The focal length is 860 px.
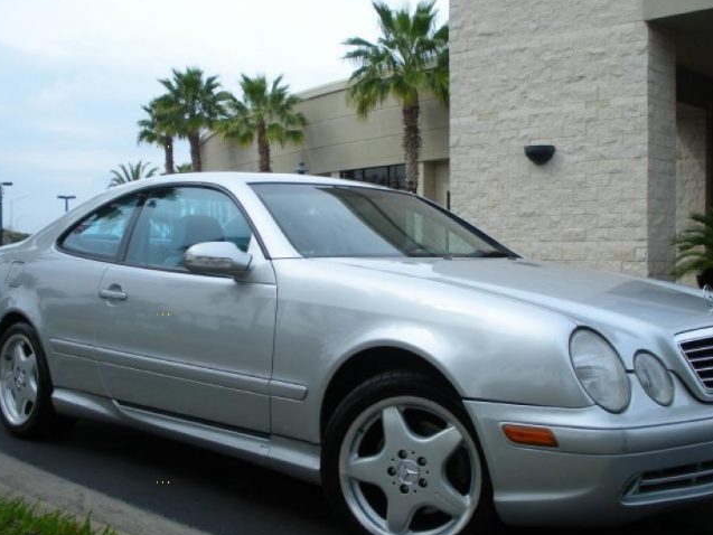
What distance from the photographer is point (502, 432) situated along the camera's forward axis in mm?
2838

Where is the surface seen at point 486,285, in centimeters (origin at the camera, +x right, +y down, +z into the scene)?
(49, 7, 328)

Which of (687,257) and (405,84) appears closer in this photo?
(687,257)

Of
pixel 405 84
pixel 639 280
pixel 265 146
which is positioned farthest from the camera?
pixel 265 146

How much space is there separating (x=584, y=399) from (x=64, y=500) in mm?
2428

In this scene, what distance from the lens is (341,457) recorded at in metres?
3.23

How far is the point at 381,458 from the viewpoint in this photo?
3.14 m

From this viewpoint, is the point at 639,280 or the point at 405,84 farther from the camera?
the point at 405,84

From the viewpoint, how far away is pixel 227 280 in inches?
150

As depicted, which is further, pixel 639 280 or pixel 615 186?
pixel 615 186

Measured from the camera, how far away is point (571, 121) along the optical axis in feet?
46.6

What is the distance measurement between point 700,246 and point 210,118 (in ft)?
76.5

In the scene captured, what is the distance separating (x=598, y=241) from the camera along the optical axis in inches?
550

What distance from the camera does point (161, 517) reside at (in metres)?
3.74

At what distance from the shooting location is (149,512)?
3.81 meters

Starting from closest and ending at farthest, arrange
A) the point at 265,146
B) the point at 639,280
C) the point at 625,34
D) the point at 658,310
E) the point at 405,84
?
1. the point at 658,310
2. the point at 639,280
3. the point at 625,34
4. the point at 405,84
5. the point at 265,146

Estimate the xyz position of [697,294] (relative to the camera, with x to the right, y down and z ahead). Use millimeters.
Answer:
(1516, 122, 3801)

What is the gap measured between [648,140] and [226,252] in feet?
36.2

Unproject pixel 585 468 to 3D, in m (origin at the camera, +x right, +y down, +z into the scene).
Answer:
(0.72, 0.63, 2.71)

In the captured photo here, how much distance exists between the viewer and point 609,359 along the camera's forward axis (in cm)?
285

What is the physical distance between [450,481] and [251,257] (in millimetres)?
1313

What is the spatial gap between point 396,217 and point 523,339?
1.70 meters

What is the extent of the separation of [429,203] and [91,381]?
2106mm
